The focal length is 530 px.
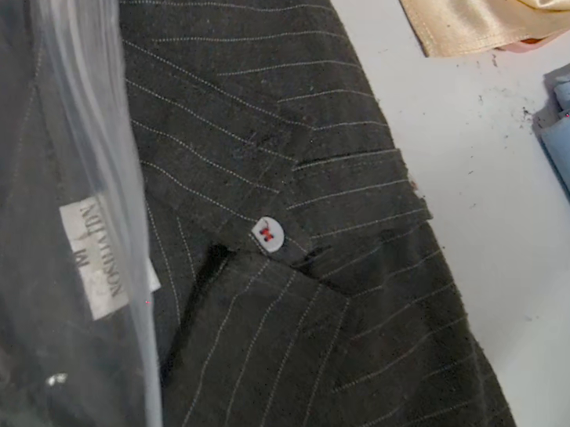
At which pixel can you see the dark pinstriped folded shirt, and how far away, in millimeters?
[298, 289], 188 millimeters

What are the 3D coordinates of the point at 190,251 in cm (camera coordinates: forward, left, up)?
(17.1, 3.2, -1.1)

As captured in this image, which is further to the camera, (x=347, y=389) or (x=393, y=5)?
(x=393, y=5)

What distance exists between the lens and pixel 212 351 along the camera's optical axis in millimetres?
163

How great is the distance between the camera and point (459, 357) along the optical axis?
21.2cm

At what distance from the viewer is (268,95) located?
19.8 cm

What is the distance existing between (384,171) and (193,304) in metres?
0.10

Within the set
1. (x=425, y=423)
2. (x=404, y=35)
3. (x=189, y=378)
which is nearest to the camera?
(x=189, y=378)

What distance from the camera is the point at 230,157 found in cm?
18.3

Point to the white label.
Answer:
(108,261)

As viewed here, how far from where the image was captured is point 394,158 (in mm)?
230

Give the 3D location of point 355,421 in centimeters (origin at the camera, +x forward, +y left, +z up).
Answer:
(18.8, -2.0, -6.3)

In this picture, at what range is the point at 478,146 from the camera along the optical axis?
1.040 feet

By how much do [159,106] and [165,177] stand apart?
2.3cm

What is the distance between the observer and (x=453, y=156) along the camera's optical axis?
30.2 centimetres

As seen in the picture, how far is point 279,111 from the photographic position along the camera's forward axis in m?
0.20

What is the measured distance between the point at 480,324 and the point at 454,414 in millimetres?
87

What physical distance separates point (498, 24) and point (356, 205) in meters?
0.18

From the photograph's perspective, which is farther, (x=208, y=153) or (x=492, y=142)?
(x=492, y=142)
